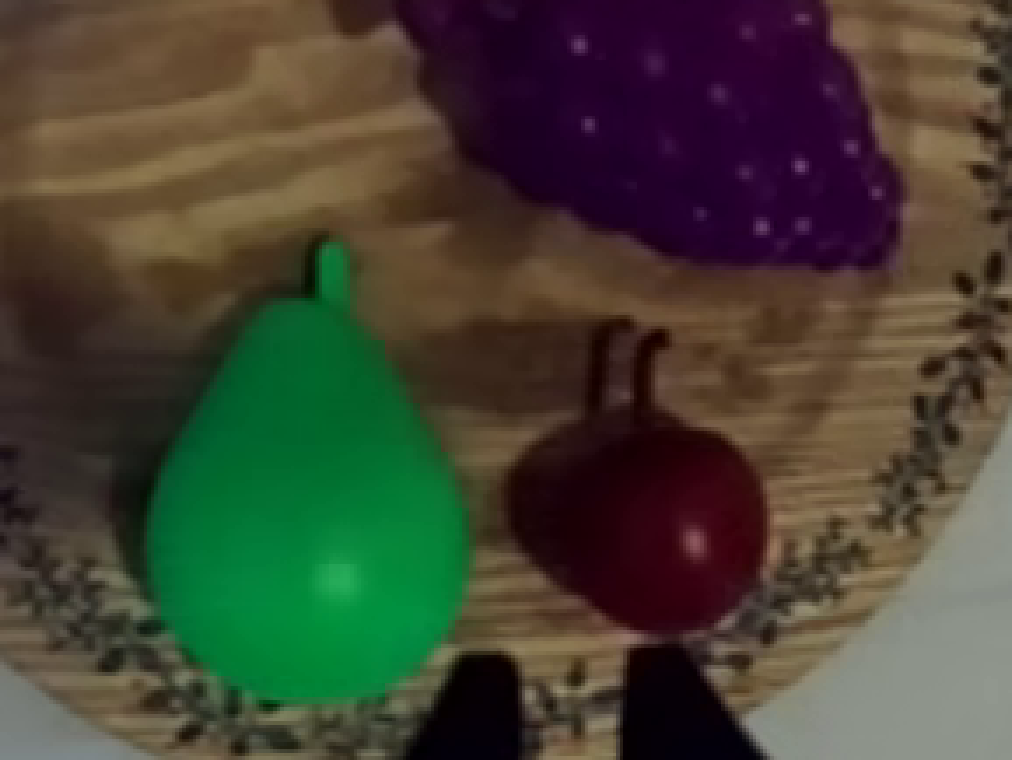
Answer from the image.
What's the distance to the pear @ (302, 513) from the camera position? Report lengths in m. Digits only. 0.276
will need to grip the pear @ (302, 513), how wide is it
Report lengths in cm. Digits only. 6.7
